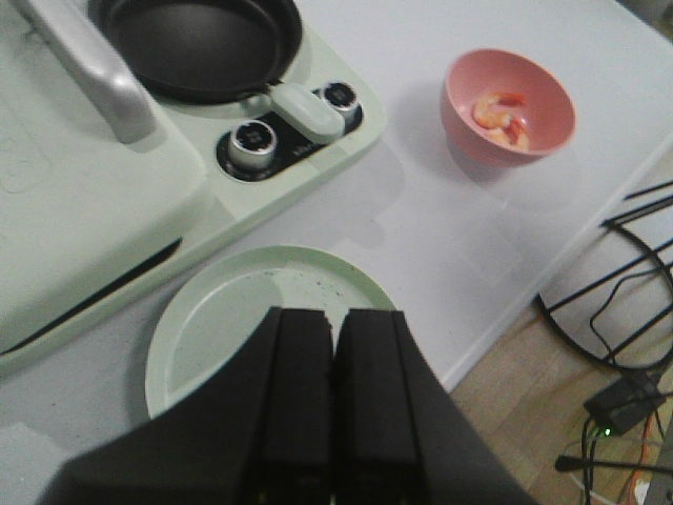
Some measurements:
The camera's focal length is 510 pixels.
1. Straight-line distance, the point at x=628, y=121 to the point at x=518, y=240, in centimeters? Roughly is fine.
25 centimetres
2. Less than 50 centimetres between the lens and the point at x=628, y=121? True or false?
false
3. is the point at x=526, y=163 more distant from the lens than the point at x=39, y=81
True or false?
true
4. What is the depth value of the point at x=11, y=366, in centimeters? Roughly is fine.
29 centimetres
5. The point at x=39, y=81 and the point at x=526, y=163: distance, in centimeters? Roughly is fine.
39 centimetres
